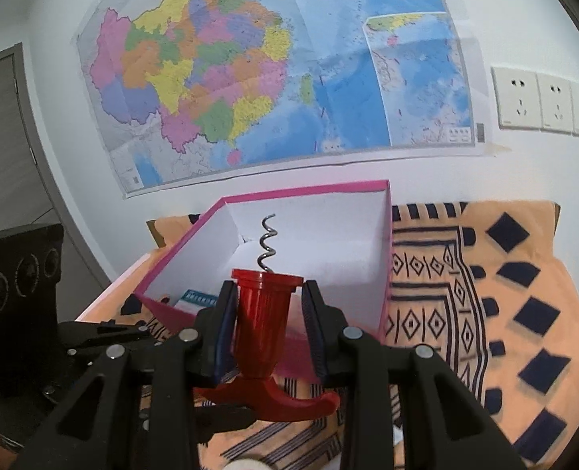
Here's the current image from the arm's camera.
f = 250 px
Q: which is deeper pixel (244, 403) or pixel (152, 317)
Answer in JSON.
A: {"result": "pixel (152, 317)"}
Q: Find the depth of pixel (421, 287). Report lengths in cm. No need to be exact. Answer in JSON.
A: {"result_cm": 29}
Q: Next: pixel (339, 107) or pixel (125, 295), which is closer to the camera? Answer in JSON.
A: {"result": "pixel (339, 107)"}
Q: Say the depth of pixel (383, 323). Report lengths in cm. No need to be exact. Answer in JSON.
A: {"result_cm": 16}
Q: How far are pixel (421, 287) and pixel (339, 107) from each other, in cm? No need to be exact. Answer in JSON.
A: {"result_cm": 27}
